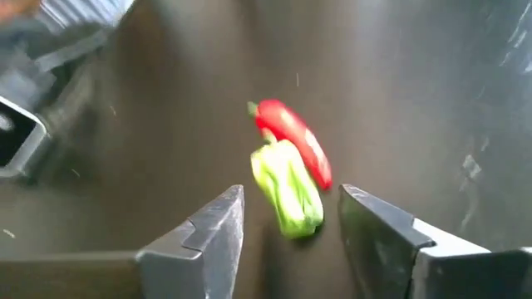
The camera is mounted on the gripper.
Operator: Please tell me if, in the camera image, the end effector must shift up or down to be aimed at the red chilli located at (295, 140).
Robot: Up.
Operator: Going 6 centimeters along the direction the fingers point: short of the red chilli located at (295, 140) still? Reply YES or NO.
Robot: NO.
